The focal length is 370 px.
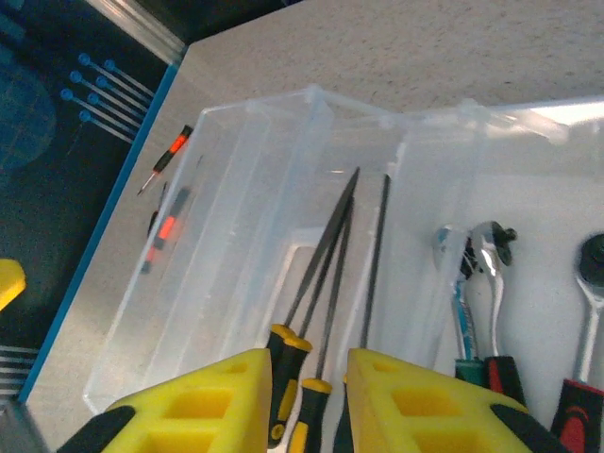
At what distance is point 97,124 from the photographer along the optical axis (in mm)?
696

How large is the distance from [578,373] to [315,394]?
0.14 m

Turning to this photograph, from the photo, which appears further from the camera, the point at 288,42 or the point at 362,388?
the point at 288,42

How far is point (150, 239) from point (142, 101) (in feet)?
1.94

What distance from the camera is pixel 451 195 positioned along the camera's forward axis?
274 millimetres

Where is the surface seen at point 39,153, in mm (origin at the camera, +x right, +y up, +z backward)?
(-460, 134, -635)

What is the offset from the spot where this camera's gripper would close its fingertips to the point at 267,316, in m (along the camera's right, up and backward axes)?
(-0.025, -0.021, -0.147)

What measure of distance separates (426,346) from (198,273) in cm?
16.0

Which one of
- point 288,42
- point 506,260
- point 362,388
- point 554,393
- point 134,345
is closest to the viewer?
point 362,388

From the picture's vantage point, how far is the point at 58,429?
51.1cm

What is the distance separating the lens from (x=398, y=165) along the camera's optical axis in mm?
231

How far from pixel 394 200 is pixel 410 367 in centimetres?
15.9

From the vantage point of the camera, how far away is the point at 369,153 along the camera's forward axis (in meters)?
0.24

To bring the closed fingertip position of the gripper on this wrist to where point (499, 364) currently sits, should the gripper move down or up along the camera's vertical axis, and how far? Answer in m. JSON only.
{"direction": "down", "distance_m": 0.041}

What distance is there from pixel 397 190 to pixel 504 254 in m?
0.08

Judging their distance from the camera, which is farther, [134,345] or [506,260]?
[134,345]

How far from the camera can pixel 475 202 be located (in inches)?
10.35

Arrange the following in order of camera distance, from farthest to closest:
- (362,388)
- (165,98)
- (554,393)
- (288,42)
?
1. (165,98)
2. (288,42)
3. (554,393)
4. (362,388)

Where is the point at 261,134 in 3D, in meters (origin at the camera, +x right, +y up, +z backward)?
(-0.030, 0.068, -0.264)

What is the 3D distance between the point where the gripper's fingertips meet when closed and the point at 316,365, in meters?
0.12

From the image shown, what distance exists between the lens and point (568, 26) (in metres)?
0.27

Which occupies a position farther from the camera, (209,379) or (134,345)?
(134,345)

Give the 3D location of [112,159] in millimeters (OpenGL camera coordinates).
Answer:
(-377, 139, -725)

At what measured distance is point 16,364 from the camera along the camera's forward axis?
0.65 metres

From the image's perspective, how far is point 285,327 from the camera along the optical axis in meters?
0.23

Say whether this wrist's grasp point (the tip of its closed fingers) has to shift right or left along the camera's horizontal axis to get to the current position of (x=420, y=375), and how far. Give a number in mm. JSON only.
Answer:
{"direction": "right", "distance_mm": 22}

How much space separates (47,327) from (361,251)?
70.8cm
